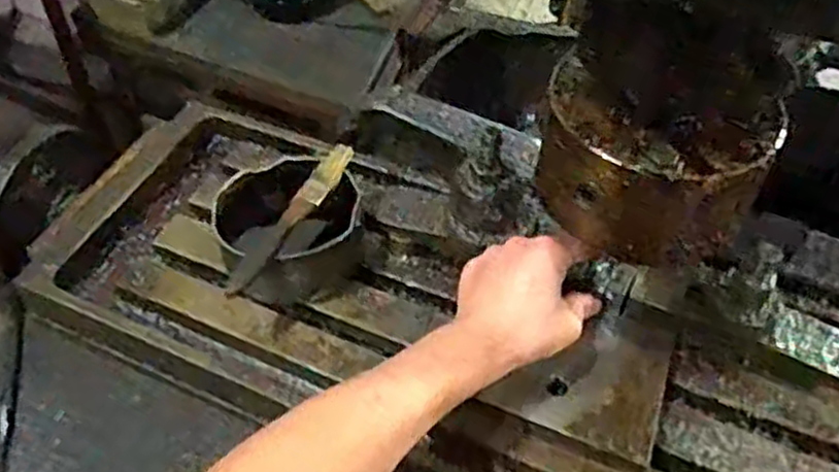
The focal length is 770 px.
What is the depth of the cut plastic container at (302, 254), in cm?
58.0
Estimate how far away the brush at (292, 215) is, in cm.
57.4
